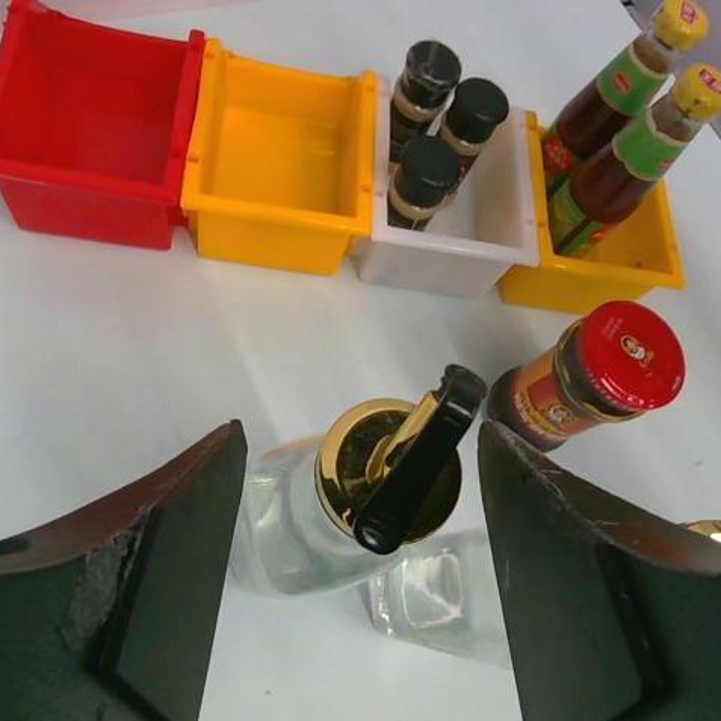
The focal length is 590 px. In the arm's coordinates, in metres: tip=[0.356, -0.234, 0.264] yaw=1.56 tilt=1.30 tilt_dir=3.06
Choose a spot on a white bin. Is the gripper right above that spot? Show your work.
White bin: at (463, 241)
Spot straight below the gripper: (358, 437)
Gap right in the image ~ 0.111 m
Gap up in the image ~ 0.191 m
Image right, in the arm's axes = (cos(yaw), sin(yaw)) = (cos(1.56), sin(1.56)) = (0.011, 1.000)
Image up, in the arm's axes = (-sin(yaw), cos(yaw)) = (-1.000, 0.011)
Move = gap right * image right + gap up * image up = 0.111 * (0.011, 1.000) + 0.191 * (-1.000, 0.011) = (-0.190, 0.113) m
New position = tip + move = (0.356, -0.234) + (-0.190, 0.113) = (0.166, -0.121) m
Length of the move = sqrt((-0.190)**2 + 0.113**2) = 0.221 m
Lined up (within 0.02 m)? 0.221 >= 0.02, so no
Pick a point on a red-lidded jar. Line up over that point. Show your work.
Red-lidded jar: at (614, 366)
Spot straight below the gripper: (358, 437)
Gap right in the image ~ 0.170 m
Gap up in the image ~ 0.084 m
Image right, in the arm's axes = (cos(yaw), sin(yaw)) = (cos(1.56), sin(1.56)) = (0.011, 1.000)
Image up, in the arm's axes = (-sin(yaw), cos(yaw)) = (-1.000, 0.011)
Move = gap right * image right + gap up * image up = 0.170 * (0.011, 1.000) + 0.084 * (-1.000, 0.011) = (-0.082, 0.171) m
New position = tip + move = (0.356, -0.234) + (-0.082, 0.171) = (0.274, -0.063) m
Length of the move = sqrt((-0.082)**2 + 0.171**2) = 0.190 m
Already lined up (within 0.02 m)? 0.190 >= 0.02, so no
